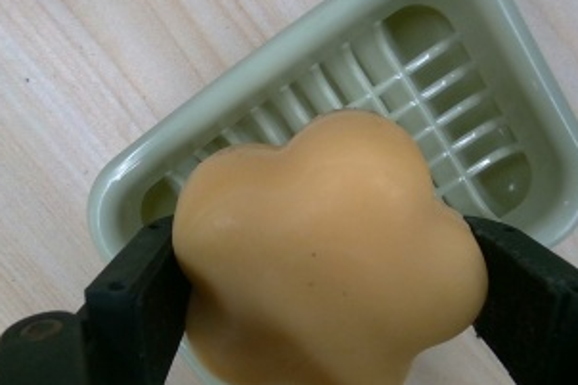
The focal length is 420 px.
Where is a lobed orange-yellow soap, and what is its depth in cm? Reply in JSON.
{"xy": [330, 257], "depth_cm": 7.2}
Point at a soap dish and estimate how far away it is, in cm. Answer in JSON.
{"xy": [420, 54], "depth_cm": 11.8}
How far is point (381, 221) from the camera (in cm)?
7.1
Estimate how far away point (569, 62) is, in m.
0.130
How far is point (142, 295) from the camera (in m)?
0.068
